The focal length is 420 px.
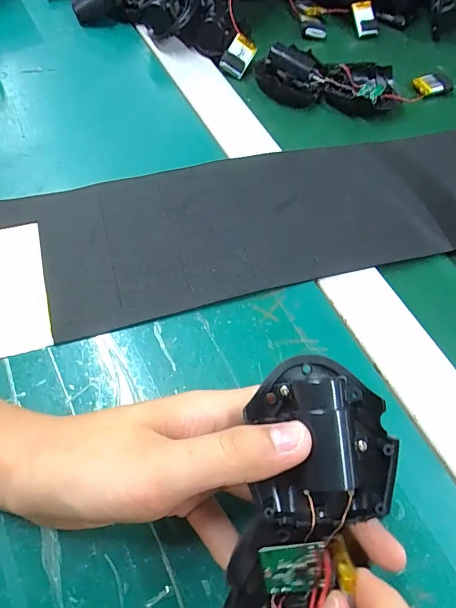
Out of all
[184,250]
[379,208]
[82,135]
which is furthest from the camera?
[82,135]

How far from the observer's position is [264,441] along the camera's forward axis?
0.140 metres

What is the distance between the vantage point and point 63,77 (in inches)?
13.25

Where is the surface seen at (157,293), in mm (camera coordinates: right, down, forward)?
(-42, -6, 245)

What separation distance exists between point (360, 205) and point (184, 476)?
218 mm

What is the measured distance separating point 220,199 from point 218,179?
2.0cm

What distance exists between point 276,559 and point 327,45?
422 mm

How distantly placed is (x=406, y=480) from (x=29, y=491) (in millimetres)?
171

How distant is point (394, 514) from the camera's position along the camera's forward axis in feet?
0.654

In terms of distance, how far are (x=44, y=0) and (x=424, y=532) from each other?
50.8cm

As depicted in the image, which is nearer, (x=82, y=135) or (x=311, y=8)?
(x=82, y=135)

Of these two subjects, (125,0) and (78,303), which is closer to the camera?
(78,303)

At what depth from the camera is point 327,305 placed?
25.1 centimetres

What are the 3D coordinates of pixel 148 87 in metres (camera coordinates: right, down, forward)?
(-0.067, -0.182, 0.349)

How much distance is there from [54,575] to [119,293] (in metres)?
0.141

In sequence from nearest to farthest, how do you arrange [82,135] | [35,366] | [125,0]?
[35,366] → [82,135] → [125,0]

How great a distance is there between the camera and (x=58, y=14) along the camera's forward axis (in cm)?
37.8

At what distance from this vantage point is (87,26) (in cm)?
37.5

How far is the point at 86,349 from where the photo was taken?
9.09 inches

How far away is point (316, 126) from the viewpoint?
0.335 m

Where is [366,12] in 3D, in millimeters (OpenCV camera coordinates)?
(130, -273, 390)

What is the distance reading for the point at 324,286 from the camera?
256 millimetres
